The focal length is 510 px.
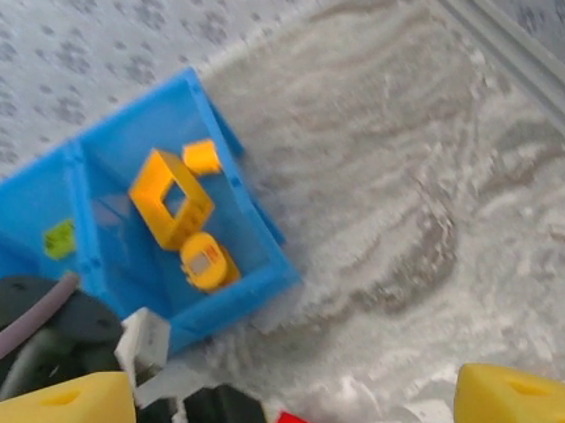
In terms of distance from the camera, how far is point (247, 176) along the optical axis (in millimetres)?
582

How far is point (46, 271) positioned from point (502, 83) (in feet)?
1.82

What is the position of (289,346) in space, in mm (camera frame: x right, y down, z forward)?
(6, 122, 466)

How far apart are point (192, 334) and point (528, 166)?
0.34 metres

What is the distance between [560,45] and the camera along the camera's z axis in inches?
21.49

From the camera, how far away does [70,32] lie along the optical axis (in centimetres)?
62.6

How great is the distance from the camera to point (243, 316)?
19.58 inches

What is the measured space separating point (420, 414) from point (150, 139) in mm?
384

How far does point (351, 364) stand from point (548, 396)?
1.233 feet

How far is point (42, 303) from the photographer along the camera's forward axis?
0.21 meters

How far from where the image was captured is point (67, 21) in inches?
24.26

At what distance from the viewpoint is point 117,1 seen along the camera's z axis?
2.027 feet

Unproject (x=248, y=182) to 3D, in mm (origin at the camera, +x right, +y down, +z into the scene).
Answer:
(-38, -33, 576)

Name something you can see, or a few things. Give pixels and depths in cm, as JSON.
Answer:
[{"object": "metal rail", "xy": [561, 81], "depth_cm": 54.2}]

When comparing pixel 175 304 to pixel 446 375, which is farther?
pixel 175 304

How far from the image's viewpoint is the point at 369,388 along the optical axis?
423 millimetres

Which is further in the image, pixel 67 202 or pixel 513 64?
pixel 67 202

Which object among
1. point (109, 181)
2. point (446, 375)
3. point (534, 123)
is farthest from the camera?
point (109, 181)
